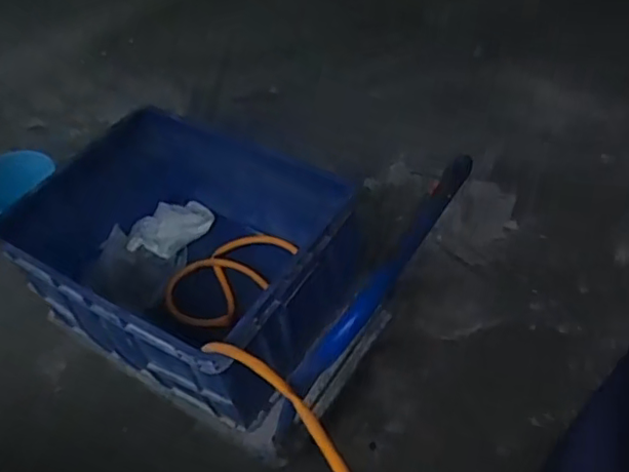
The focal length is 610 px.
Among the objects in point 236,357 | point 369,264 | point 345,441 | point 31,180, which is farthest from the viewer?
point 31,180

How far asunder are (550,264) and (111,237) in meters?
1.301

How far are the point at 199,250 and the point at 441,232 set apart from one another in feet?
2.489

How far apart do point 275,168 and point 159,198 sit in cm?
44.0

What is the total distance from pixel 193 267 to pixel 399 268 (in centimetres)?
58.9

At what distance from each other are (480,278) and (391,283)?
0.962 ft

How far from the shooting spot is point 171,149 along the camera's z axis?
1.779 metres

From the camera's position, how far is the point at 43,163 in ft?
6.817

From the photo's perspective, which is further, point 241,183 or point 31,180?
point 31,180

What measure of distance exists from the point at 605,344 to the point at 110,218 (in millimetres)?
1437

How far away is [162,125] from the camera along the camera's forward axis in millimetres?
1719

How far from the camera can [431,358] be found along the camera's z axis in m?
1.674

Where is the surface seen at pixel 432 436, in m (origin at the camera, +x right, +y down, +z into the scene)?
(0.299, 0.509, 1.520)

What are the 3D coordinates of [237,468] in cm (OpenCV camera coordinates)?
(-19.7, 59.7, 157.3)

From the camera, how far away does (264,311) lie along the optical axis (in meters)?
1.249

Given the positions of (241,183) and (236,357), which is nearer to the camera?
(236,357)

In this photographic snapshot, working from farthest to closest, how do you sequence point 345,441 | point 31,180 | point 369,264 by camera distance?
1. point 31,180
2. point 369,264
3. point 345,441

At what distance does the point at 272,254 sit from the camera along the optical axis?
68.15 inches

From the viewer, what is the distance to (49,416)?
179.6cm

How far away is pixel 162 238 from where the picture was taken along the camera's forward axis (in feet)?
5.967

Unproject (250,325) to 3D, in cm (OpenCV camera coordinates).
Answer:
(-12.7, 18.0, 122.5)

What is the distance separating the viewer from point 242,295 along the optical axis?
1.657 m

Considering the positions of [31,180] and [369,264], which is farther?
[31,180]
